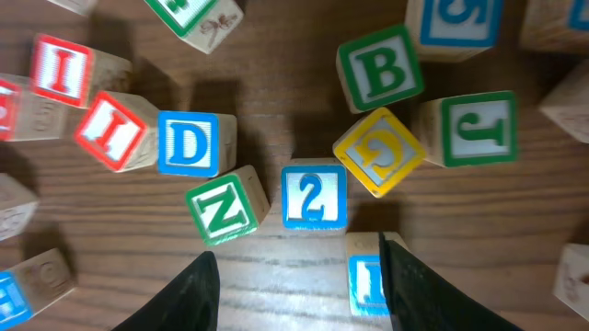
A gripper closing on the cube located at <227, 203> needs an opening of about 3.7 cm.
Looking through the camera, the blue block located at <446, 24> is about 12.1 cm away.
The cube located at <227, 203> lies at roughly 14.2 cm from the camera.
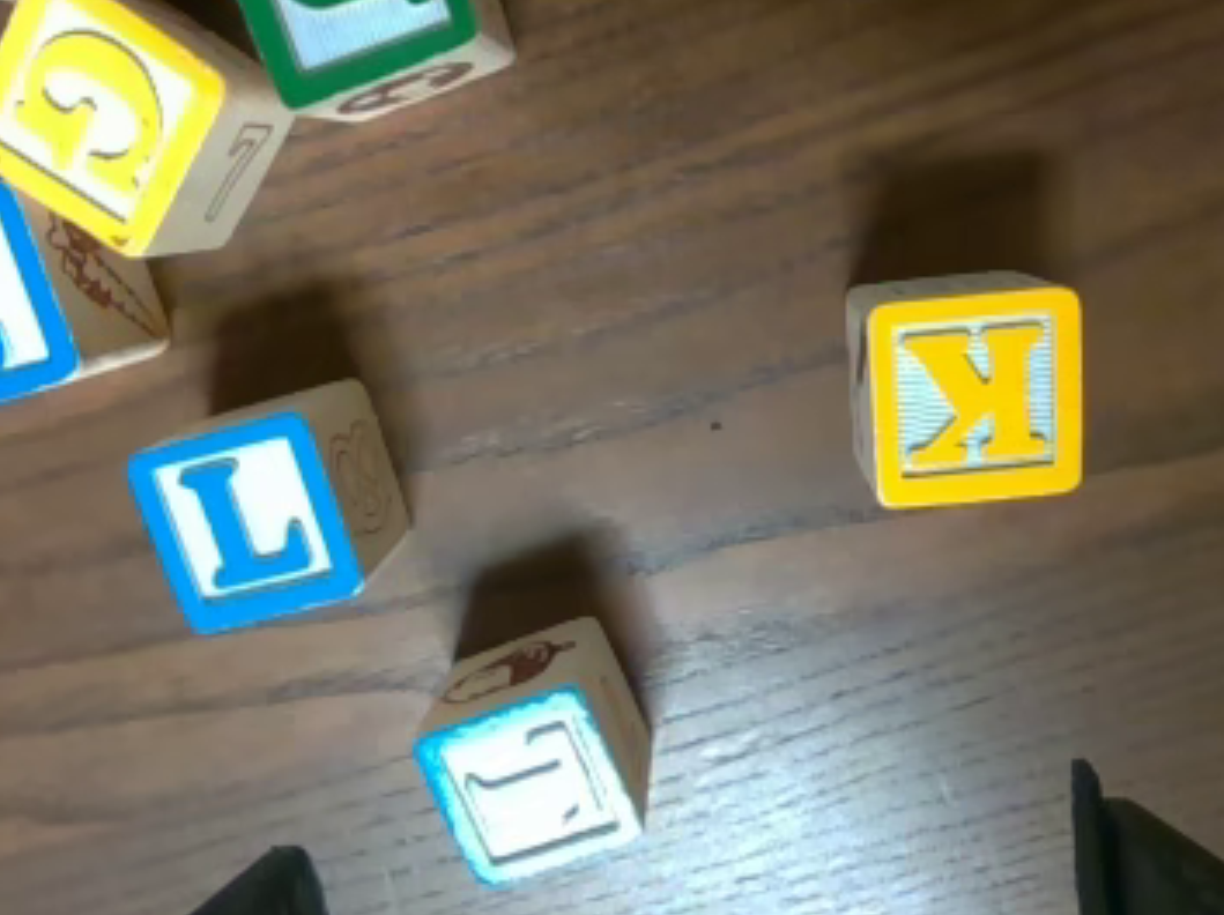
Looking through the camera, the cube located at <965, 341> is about 16.0 cm away.
